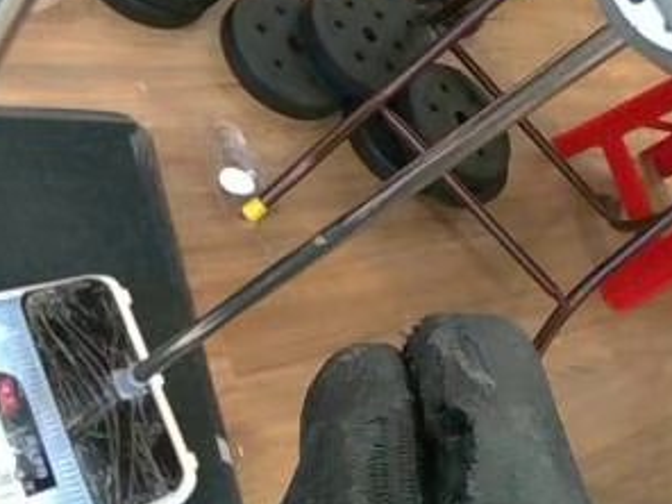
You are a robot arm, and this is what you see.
Input: Compute the depth of the white dustpan at (35, 439) in camera coordinates.
Output: Roughly 87.7 cm
Input: Depth reading at the surface at (584, 294)?
Output: Roughly 130.8 cm
Input: depth from camera for the surface at (318, 339)
Output: Roughly 116.2 cm
Input: Of the surface at (137, 427) and the surface at (402, 105), which sits deeper in the scene?
Output: The surface at (402, 105)
